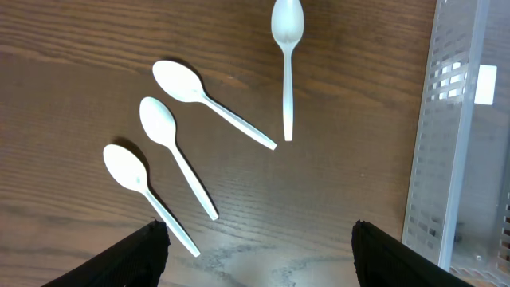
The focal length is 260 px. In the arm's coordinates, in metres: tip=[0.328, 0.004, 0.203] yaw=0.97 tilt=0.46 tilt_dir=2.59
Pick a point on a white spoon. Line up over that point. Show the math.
White spoon: pixel (288, 17)
Where the gripper would land: (259, 173)
Offset right in the picture ≈ 0.030 m
Offset up in the picture ≈ 0.178 m
Picture right, in the arm's axes = (cos(yaw), sin(yaw)) = (cos(0.97), sin(0.97)) = (0.565, 0.825)
Picture up, in the arm's axes = (-sin(yaw), cos(yaw)) = (-0.825, 0.565)
Move = offset right * picture right + offset up * picture up = 0.030 * (0.565, 0.825) + 0.178 * (-0.825, 0.565) = (-0.130, 0.125) m
Goal = tip + move = (0.328, 0.004) + (-0.130, 0.125) = (0.198, 0.129) m
Distance to move = sqrt((-0.130)^2 + 0.125^2) = 0.180 m
Lined up to begin with (within 0.02 m)? 0.180 >= 0.02, so no
